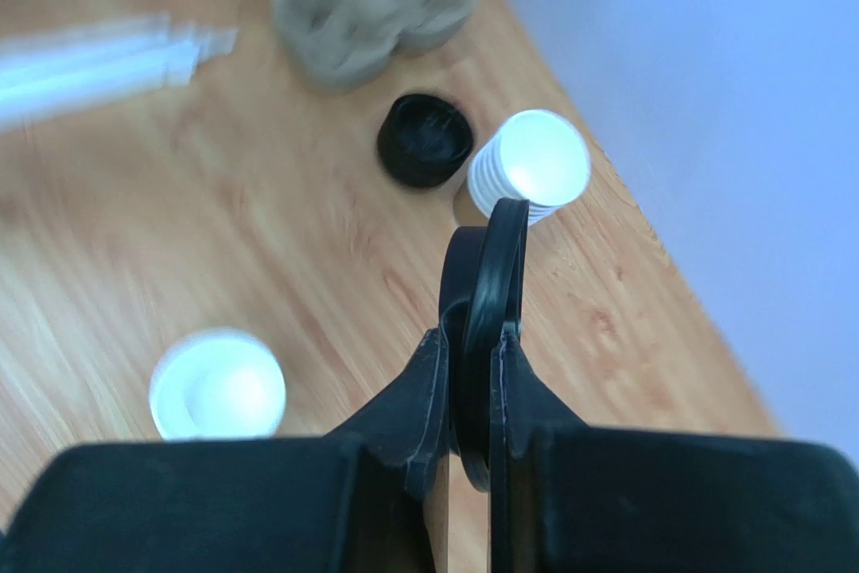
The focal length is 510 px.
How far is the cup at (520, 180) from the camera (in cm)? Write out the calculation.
Physical size ≈ 11.3 cm
Opposite edges: (485, 216), (574, 127)
Size in pixels = sqrt((574 - 485)^2 + (216 - 127)^2) = 126 px
Depth = focal length * physical size / size in pixels = 510 * 11.3 / 126 = 45.7 cm
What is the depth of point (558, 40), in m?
0.642
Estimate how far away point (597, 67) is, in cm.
62.0
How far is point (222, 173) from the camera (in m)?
0.491
